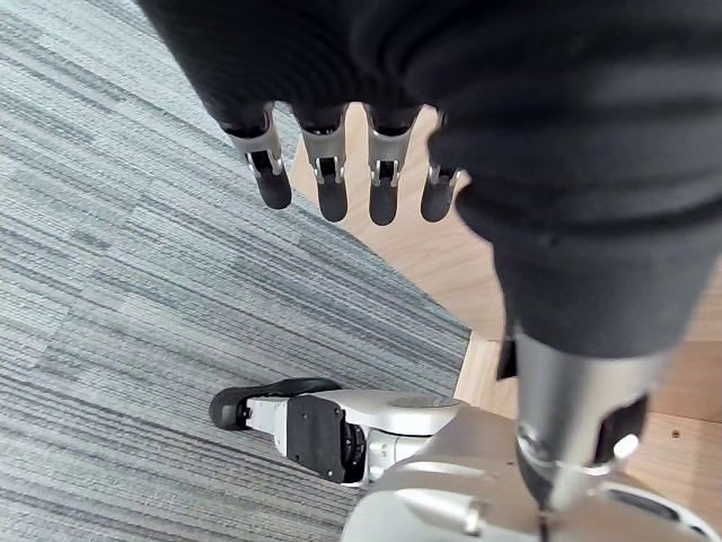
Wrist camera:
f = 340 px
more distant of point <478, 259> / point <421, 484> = point <478, 259>
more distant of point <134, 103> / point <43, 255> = point <134, 103>
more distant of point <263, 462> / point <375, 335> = point <375, 335>
